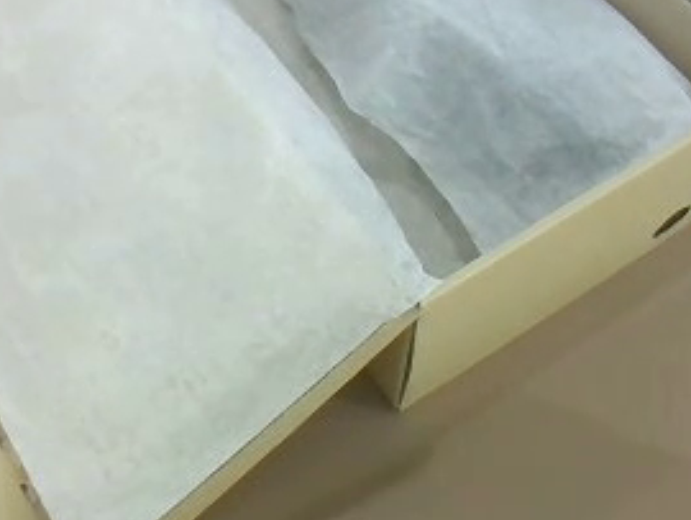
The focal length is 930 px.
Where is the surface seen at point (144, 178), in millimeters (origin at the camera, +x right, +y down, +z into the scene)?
(-88, -37, 403)

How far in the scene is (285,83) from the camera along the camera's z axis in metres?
0.390

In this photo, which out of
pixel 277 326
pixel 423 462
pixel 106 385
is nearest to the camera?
pixel 277 326

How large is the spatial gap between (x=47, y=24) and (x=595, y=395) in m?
0.328

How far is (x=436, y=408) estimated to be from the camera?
446 mm

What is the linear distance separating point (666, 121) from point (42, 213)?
0.300 metres

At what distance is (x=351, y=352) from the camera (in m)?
0.343

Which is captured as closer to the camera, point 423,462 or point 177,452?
point 177,452

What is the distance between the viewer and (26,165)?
43.8cm

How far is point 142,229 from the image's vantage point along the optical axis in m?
0.401

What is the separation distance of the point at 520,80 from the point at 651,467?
196 millimetres

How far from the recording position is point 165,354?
38.6 cm

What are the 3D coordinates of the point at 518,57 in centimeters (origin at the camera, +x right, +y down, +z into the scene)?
(8.2, -9.7, 43.4)

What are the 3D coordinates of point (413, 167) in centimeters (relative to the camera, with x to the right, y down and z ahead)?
(3.7, -5.1, 50.8)

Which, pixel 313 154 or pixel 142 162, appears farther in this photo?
pixel 142 162

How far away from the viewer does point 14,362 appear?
1.422 feet

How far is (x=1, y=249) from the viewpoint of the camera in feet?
1.458

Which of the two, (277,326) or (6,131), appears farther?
(6,131)

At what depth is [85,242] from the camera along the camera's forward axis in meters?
0.416

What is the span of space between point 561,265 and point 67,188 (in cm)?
22.9

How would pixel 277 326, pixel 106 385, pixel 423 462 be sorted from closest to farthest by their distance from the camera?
pixel 277 326 < pixel 106 385 < pixel 423 462

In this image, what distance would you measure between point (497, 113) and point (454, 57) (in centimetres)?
3.4

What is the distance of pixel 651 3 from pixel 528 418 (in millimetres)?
222
